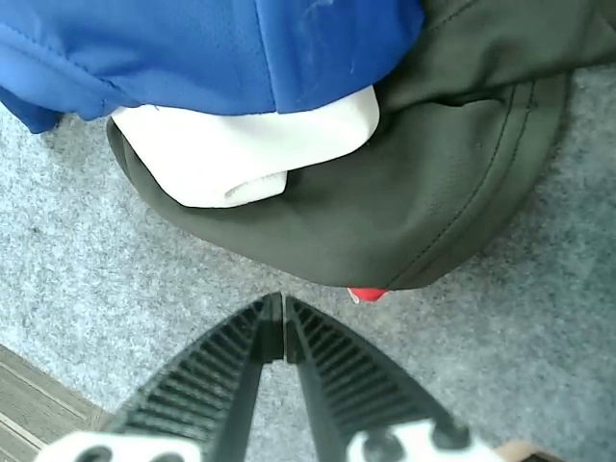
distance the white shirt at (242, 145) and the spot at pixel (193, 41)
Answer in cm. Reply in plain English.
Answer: The straight-line distance between the white shirt at (242, 145) and the spot at pixel (193, 41) is 3.9 centimeters.
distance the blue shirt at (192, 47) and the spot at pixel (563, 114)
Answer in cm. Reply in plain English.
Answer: The straight-line distance between the blue shirt at (192, 47) and the spot at pixel (563, 114) is 13.0 centimeters.
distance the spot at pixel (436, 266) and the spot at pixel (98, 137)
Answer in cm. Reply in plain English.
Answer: The straight-line distance between the spot at pixel (436, 266) and the spot at pixel (98, 137) is 19.3 centimeters.
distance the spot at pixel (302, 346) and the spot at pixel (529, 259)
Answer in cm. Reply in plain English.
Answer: The straight-line distance between the spot at pixel (302, 346) and the spot at pixel (529, 259) is 11.2 centimeters.
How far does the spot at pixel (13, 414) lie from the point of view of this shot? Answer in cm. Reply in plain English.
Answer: The spot at pixel (13, 414) is at a depth of 123.9 centimeters.
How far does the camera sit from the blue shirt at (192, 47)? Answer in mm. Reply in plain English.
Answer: The depth of the blue shirt at (192, 47) is 117 millimeters.
